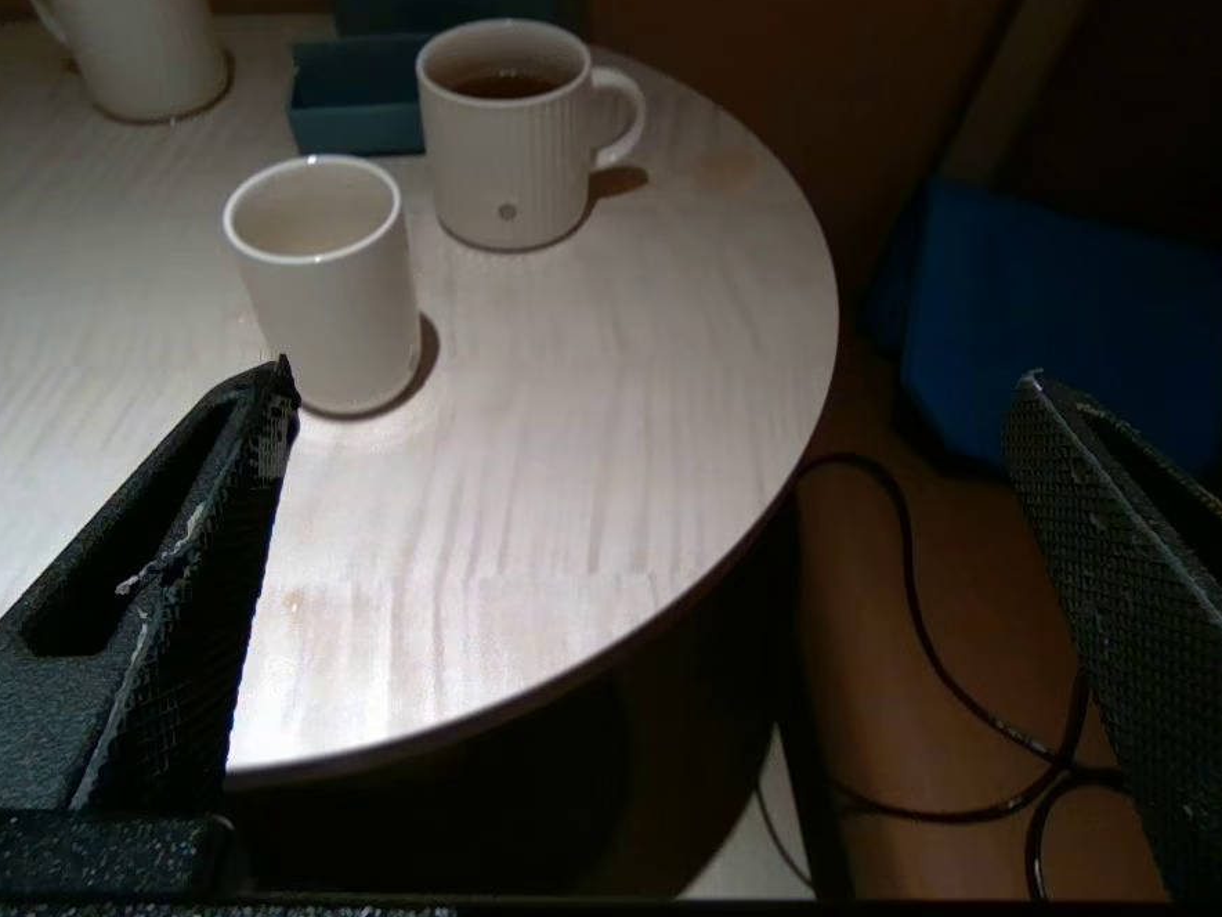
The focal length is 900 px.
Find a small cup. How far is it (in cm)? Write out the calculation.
Location: (310, 216)
Edges: (293, 160), (384, 404)
Span in the image = sqrt((384 - 293)^2 + (404 - 160)^2) = 260 px
Real span: about 11.4 cm
Distance = focal length * real span / span in the image = 900 * 11.4 / 260 = 39.5 cm
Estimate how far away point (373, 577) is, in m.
0.375
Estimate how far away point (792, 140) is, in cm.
72.3
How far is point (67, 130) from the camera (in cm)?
56.5
